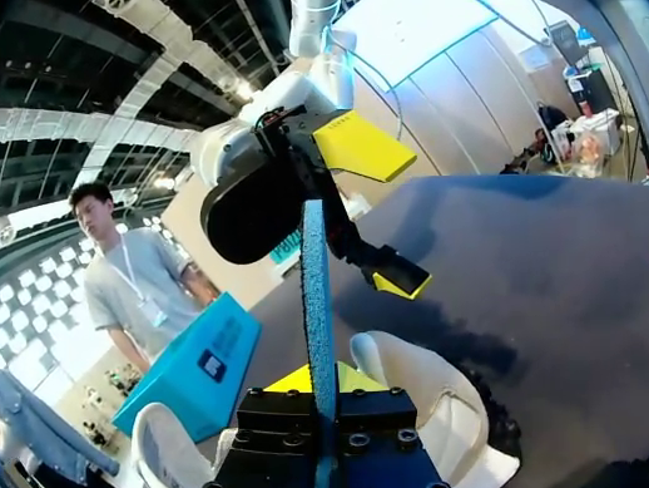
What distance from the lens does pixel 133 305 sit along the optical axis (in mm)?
854

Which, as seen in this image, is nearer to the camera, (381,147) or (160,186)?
(381,147)

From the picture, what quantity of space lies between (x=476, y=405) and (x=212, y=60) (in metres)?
5.881

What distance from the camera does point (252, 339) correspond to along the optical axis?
601 mm

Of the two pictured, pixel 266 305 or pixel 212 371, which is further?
pixel 266 305

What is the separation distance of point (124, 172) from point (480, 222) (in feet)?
23.315

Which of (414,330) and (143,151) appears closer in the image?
(414,330)

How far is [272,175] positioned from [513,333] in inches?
8.97

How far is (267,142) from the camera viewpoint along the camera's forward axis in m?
0.156

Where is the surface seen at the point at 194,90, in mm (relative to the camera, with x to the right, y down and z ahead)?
(-2827, -3404, 4615)

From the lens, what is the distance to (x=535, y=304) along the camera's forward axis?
167mm

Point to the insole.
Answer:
(317,306)

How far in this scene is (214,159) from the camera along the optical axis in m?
0.255

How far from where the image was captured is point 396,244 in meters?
0.508

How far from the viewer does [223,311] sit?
1.915 ft

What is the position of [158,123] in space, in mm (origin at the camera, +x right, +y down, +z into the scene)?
(-3493, -2609, 4393)

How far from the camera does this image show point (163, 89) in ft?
12.817

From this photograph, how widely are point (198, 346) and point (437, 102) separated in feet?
7.374
